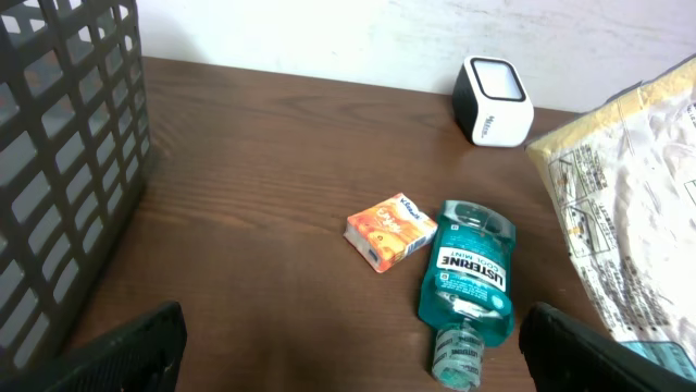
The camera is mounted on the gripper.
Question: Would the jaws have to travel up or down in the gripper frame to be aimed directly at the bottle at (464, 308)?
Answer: The gripper should go down.

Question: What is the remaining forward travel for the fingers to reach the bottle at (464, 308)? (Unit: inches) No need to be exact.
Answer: Estimated 5 in.

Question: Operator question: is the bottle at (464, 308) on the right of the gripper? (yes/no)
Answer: Yes

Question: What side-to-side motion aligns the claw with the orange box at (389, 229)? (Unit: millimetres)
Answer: I'd say 35 mm right.

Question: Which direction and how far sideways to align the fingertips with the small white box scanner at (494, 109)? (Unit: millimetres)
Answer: 191 mm right or so.

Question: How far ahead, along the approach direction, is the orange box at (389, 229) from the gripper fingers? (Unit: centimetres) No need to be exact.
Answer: Around 20 cm forward.

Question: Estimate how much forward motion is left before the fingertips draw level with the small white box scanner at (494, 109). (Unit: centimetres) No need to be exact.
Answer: About 40 cm along the axis.

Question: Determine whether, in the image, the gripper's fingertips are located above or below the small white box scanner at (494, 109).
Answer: In the image, the gripper's fingertips are below the small white box scanner at (494, 109).

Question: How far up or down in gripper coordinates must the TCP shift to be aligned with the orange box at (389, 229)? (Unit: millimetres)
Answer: The gripper should go 92 mm down.

